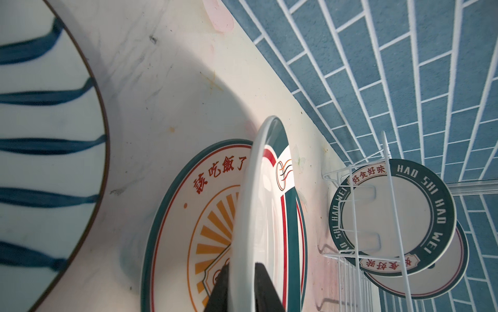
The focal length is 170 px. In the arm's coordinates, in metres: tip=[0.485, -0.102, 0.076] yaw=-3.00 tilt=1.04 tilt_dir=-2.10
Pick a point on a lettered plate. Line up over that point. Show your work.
Lettered plate: pixel (424, 199)
Where the gripper would land: (191, 260)
Gap right in the image ~ 0.289 m
Gap up in the image ~ 0.054 m
Image right, in the arm's axes = (cos(yaw), sin(yaw)) = (cos(-3.00), sin(-3.00)) = (-0.990, -0.141)
Image up, in the arm's axes = (-sin(yaw), cos(yaw)) = (0.141, -0.990)
Move = gap right * image right + gap up * image up = 0.289 * (-0.990, -0.141) + 0.054 * (0.141, -0.990) = (-0.278, -0.094) m
Goal = tip + move = (0.485, -0.102) + (-0.278, -0.094) = (0.207, -0.196) m
Length of the move = sqrt((-0.278)**2 + (-0.094)**2) = 0.293 m
Already lined up (within 0.02 m)? 0.293 >= 0.02, so no
